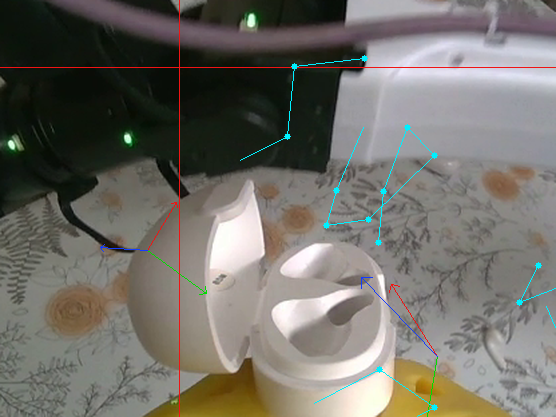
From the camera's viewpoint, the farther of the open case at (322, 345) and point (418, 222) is point (418, 222).
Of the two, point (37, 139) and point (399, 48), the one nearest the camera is point (399, 48).
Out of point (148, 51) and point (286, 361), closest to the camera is point (286, 361).
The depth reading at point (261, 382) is 71 mm.
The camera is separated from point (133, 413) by 346 mm.
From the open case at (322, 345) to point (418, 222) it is 418 mm.
